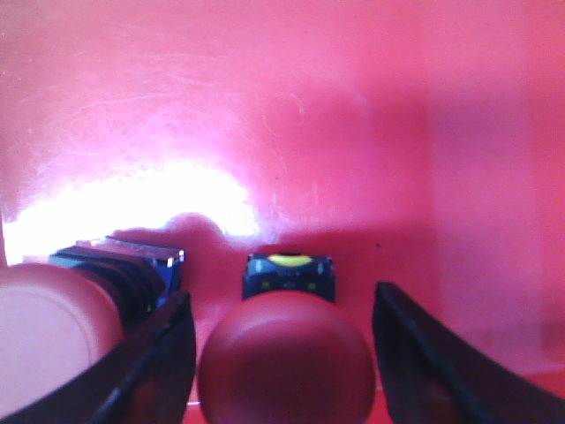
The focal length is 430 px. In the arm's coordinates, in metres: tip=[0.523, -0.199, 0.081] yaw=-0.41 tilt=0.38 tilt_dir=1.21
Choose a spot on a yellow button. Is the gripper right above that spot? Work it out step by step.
Yellow button: pixel (281, 260)
Going straight down, the gripper lands at: (290, 321)
Offset right in the image ≈ -0.003 m
Offset up in the image ≈ 0.014 m
Image right, in the arm's axes = (cos(yaw), sin(yaw)) = (cos(-0.41), sin(-0.41)) = (0.917, -0.399)
Image up, in the arm's axes = (-sin(yaw), cos(yaw)) = (0.399, 0.917)
Move = offset right × image right + offset up × image up = -0.003 × (0.917, -0.399) + 0.014 × (0.399, 0.917) = (0.003, 0.014) m
New position = tip + move = (0.523, -0.199) + (0.003, 0.014) = (0.526, -0.185) m
Length of the move = √(0.003² + 0.014²) = 0.014 m
Lined up (within 0.02 m)? 0.014 < 0.02, so yes
